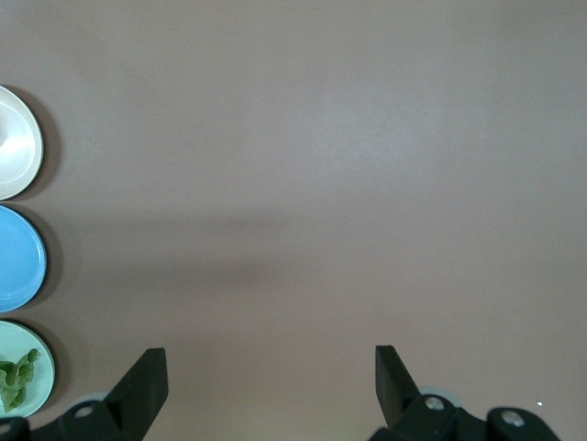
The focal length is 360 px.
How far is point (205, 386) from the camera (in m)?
0.67
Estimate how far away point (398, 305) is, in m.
0.64
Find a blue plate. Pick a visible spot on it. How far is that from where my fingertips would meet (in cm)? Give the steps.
Where the fingertips would meet: at (272, 351), depth ~ 16.4 cm
Blue plate: at (23, 256), depth ~ 62.8 cm
Ahead = object depth - fingertip depth = 62.8 - 16.4 = 46.4 cm
Right of the fingertips ~ -47.6 cm
Down from the fingertips ~ 0.3 cm
Total distance = sqrt(ahead**2 + right**2 + down**2) = sqrt(46.4**2 + (-47.6)**2 + 0.3**2) = 66.5 cm
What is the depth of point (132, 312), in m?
0.65
